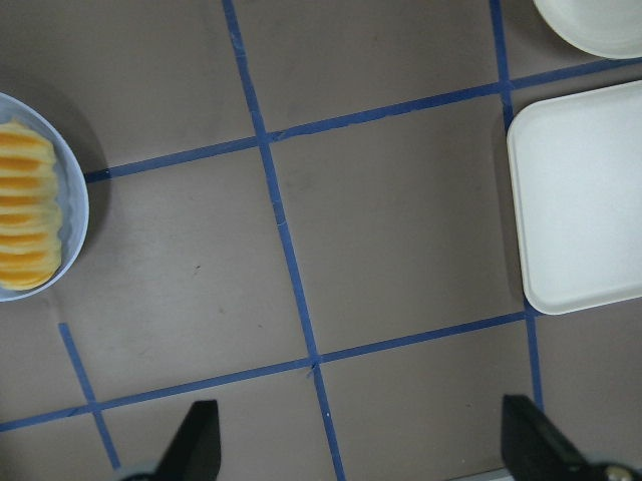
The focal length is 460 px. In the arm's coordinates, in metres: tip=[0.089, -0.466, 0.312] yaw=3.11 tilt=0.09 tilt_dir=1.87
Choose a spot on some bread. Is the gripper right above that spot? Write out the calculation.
Bread: pixel (25, 204)
Going straight down, the gripper lands at: (326, 241)
Offset right in the picture ≈ -0.269 m
Offset up in the picture ≈ 0.048 m
Picture right, in the arm's axes = (cos(yaw), sin(yaw)) = (cos(3.11), sin(3.11)) = (-1.000, 0.032)
Picture up, in the arm's axes = (-sin(yaw), cos(yaw)) = (-0.032, -1.000)
Move = offset right × picture right + offset up × picture up = -0.269 × (-1.000, 0.032) + 0.048 × (-0.032, -1.000) = (0.267, -0.057) m
Target = tip + move = (0.089, -0.466) + (0.267, -0.057) = (0.356, -0.523) m
Distance to move = √(0.267² + (-0.057)²) = 0.273 m
Lined up (within 0.02 m)? 0.273 ≥ 0.02, so no
